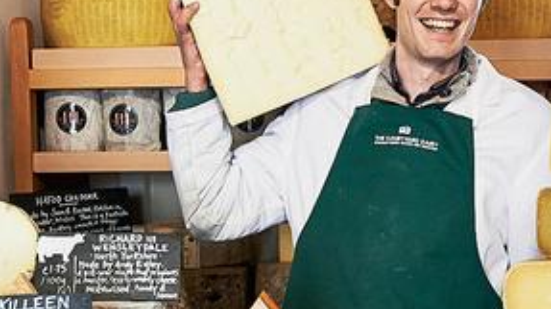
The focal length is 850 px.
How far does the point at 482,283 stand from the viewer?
2.11 m

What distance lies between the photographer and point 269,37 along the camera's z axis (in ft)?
7.03

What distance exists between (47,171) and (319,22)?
116 cm

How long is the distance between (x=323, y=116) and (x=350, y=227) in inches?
12.3

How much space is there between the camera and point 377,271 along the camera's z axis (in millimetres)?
2121

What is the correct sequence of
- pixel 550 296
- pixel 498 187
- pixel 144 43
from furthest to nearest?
pixel 144 43 > pixel 498 187 > pixel 550 296

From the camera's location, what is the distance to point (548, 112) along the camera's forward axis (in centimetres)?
217

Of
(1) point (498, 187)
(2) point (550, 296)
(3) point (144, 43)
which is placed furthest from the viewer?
(3) point (144, 43)

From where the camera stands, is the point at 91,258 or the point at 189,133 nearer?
the point at 91,258

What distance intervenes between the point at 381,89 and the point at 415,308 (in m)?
0.57

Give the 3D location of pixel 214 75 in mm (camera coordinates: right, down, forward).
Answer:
(-150, -194, 2128)

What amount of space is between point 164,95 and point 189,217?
728 millimetres

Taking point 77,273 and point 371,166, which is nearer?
point 77,273

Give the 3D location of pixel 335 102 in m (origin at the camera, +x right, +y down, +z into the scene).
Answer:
(0.16, -0.14, 2.27)

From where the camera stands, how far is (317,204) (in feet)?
7.34

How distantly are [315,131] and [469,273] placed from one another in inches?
21.7

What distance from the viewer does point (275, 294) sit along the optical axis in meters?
2.78

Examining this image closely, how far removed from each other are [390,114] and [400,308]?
493 millimetres

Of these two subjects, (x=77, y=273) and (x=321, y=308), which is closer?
(x=77, y=273)

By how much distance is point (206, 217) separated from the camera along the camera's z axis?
2247 mm

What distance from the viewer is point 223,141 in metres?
2.20

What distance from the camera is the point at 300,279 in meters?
2.24

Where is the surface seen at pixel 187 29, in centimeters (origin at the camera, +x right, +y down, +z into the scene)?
(-22, -31, 216)
